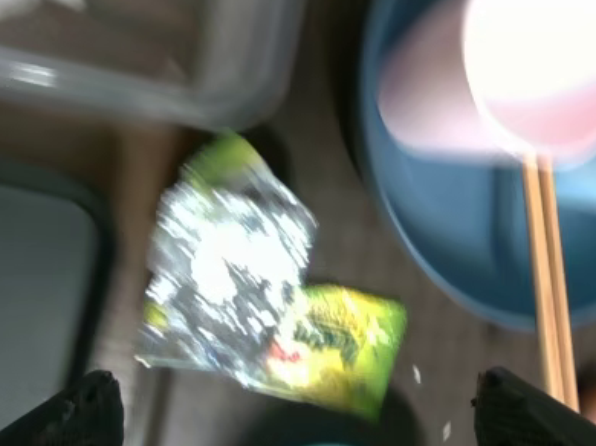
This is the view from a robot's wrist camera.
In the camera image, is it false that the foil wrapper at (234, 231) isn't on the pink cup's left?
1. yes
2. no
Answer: 1. yes
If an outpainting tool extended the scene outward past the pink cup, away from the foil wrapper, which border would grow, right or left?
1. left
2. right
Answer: 2. right
